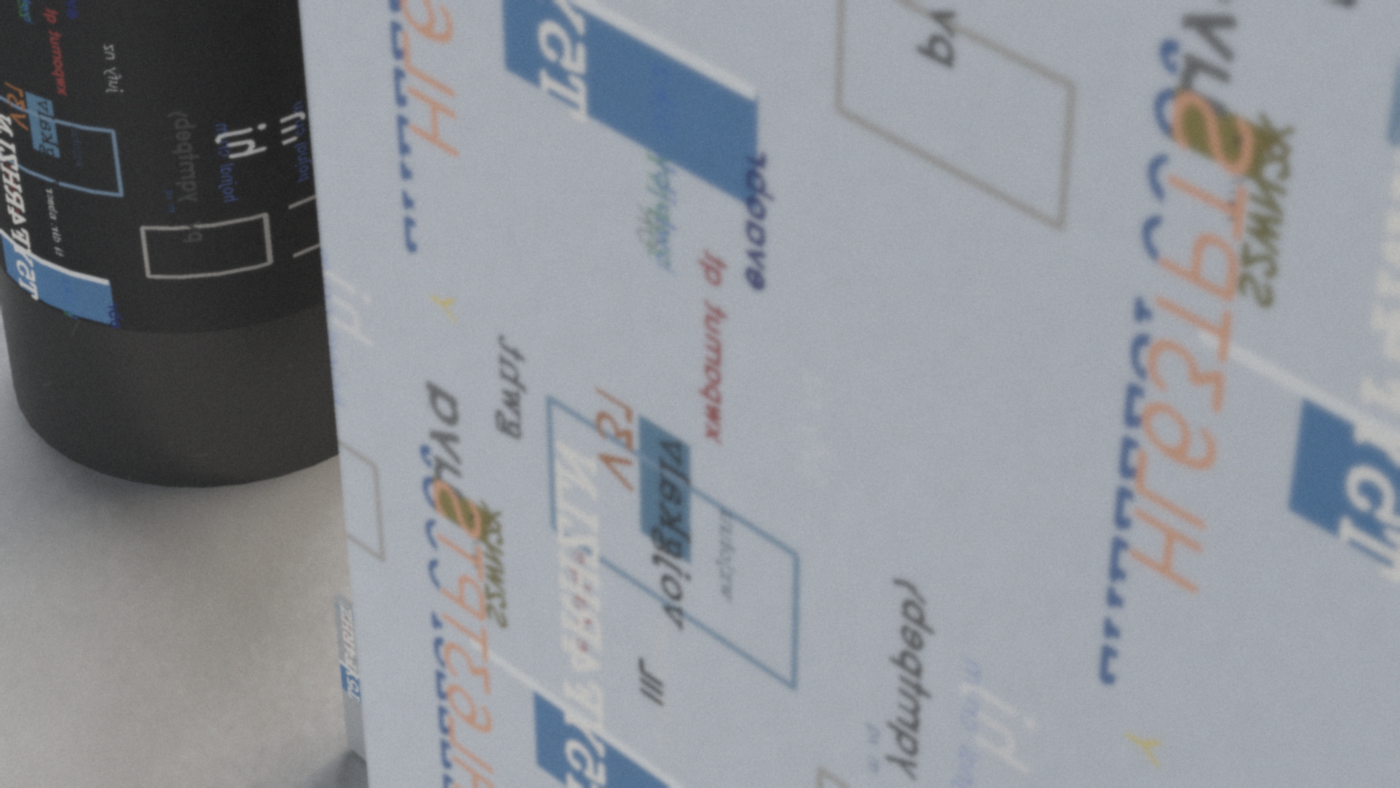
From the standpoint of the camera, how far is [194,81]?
2.081 ft

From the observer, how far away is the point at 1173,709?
341mm

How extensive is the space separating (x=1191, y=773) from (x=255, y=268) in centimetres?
35.5

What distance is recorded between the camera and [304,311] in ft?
2.219

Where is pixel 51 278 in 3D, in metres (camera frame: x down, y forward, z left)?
(-0.023, 0.671, 0.129)

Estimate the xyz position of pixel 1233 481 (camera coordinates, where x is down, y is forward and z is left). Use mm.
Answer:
(8, 319, -50)

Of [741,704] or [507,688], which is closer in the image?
[741,704]

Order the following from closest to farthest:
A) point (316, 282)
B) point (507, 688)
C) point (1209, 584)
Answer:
1. point (1209, 584)
2. point (507, 688)
3. point (316, 282)

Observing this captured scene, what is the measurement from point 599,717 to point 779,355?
80mm

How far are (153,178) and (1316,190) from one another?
15.27 inches

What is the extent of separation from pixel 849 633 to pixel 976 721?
1.9 centimetres

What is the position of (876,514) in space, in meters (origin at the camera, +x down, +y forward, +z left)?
(0.013, 0.362, -0.019)

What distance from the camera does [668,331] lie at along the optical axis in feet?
1.230

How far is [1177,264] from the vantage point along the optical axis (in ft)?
1.020

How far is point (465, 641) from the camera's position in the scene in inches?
17.34

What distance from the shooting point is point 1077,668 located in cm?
34.9

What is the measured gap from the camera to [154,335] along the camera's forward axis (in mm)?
671

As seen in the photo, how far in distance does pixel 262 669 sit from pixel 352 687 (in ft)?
0.121

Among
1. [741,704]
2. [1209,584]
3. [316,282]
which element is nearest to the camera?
[1209,584]

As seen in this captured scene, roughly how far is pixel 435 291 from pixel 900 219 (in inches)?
3.43

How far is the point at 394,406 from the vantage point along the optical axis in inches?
16.78

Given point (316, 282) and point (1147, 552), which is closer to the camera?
point (1147, 552)
